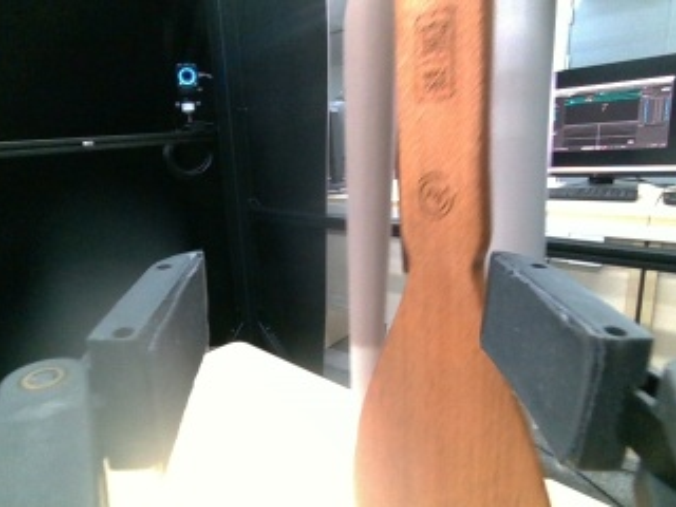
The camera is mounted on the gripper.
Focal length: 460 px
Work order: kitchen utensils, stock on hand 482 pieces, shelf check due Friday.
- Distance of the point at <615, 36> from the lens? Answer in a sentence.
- The camera sees the point at <615, 36> at a depth of 3.72 metres.
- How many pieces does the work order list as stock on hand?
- The work order lists 482 pieces as stock on hand.
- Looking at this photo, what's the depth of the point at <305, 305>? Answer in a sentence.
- The range from the camera to the point at <305, 305> is 1.60 metres.
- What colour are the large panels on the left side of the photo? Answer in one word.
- Black
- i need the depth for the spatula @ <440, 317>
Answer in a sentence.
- Relative to the camera, the spatula @ <440, 317> sits at a depth of 0.14 metres.
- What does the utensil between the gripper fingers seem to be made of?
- It seems to be made of wood.
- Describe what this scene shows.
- A flat utensil with stamped marks on its handle hangs or stands upright between two dark gripper fingers, above a bright white surface. Black panels fill the left side, with a small device showing a glowing ring. On the right, a screen and a keyboard sit on a desk in the background.
